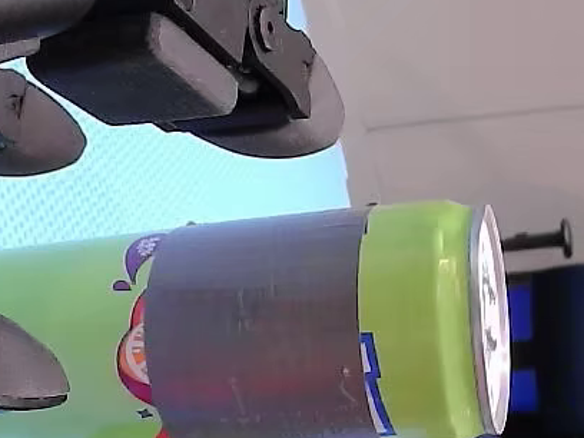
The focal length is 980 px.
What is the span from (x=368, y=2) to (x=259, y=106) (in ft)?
7.494

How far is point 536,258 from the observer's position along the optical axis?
8.138ft

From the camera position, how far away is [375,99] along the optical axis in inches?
97.10

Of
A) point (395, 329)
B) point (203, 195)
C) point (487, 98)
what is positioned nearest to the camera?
point (395, 329)

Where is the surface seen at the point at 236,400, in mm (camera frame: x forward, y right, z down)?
(208, -12, 39)

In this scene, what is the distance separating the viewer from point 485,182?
247.2 cm

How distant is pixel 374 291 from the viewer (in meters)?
0.200

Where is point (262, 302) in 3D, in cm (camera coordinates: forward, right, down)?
(20.7, -0.6, 1.8)

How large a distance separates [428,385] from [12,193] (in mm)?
150

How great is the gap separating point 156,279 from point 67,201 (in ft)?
0.362

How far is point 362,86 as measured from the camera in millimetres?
2463

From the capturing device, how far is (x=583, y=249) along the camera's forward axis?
2.466 metres

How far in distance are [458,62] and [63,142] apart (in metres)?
2.268

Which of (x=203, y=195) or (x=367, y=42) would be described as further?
(x=367, y=42)

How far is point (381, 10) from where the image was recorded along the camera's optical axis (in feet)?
7.815

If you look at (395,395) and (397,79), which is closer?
(395,395)

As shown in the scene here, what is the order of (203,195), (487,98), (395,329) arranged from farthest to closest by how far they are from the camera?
(487,98), (203,195), (395,329)

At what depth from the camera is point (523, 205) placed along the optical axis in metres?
2.465

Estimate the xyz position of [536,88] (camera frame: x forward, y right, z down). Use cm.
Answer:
(235.1, 62.8, -34.1)

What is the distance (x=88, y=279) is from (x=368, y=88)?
227.7cm

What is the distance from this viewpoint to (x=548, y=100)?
2353mm

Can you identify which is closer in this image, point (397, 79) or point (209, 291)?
point (209, 291)

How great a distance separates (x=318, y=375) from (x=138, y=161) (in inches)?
7.41
